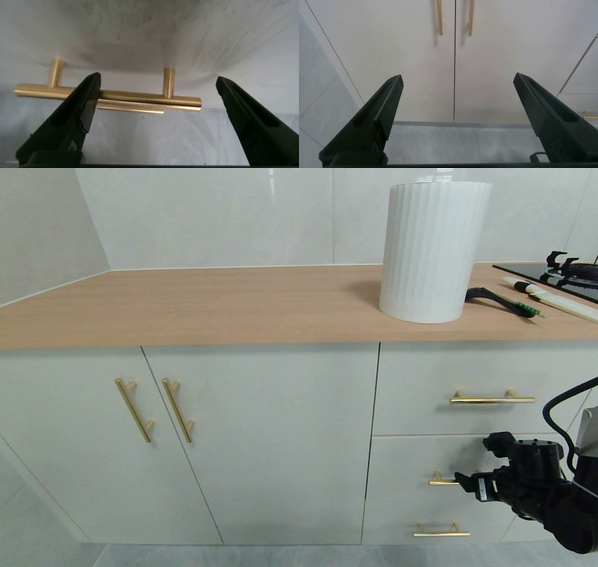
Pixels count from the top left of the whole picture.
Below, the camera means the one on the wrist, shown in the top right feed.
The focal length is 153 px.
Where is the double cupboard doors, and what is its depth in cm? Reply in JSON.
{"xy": [495, 70], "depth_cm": 53.4}
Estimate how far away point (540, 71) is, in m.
0.530
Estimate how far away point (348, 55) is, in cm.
51.3
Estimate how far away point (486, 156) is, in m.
0.722
